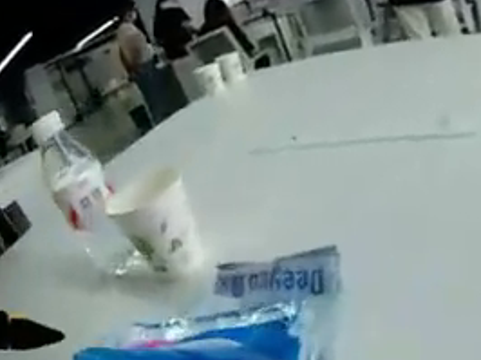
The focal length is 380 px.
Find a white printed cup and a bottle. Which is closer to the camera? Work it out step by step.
White printed cup: at (149, 207), depth ≈ 28.1 cm
Bottle: at (73, 170), depth ≈ 31.2 cm
Compare the depths: 28.1 < 31.2
Closer to the camera: white printed cup
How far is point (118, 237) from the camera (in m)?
0.353
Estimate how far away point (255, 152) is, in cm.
51.5
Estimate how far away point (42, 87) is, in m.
4.349
